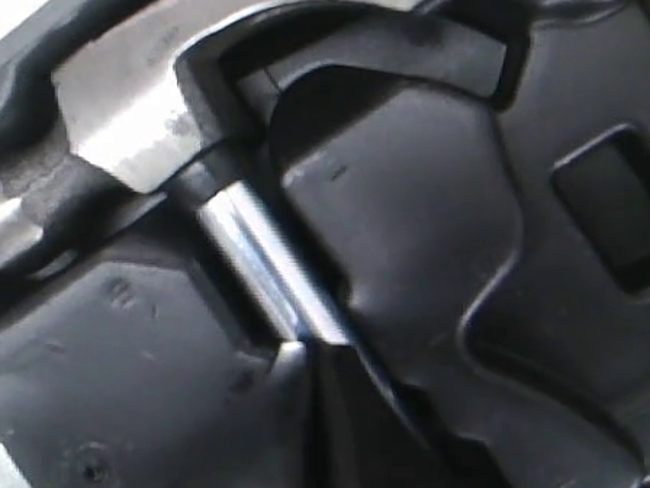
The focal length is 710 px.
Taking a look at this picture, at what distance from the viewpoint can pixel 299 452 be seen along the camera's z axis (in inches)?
3.26

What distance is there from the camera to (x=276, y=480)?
76 millimetres

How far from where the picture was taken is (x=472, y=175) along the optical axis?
0.10m

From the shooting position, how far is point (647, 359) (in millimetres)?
107

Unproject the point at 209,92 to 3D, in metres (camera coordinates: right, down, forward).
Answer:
(-0.017, -0.022, 0.101)

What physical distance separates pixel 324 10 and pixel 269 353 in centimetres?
5.1

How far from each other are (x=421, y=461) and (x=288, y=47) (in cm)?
6.0

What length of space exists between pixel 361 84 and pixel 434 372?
4.3cm

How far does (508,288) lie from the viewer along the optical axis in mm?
106

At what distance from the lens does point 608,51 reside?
98 millimetres

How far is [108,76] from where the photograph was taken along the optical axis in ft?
0.33

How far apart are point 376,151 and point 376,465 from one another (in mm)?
42

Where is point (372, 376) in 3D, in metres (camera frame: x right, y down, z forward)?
(0.007, 0.019, 0.106)

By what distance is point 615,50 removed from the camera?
0.319ft

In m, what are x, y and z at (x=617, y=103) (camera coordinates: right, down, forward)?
(0.040, -0.019, 0.099)

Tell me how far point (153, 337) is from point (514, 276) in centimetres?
5.4

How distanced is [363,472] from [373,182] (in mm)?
41

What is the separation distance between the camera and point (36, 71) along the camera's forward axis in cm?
10.6
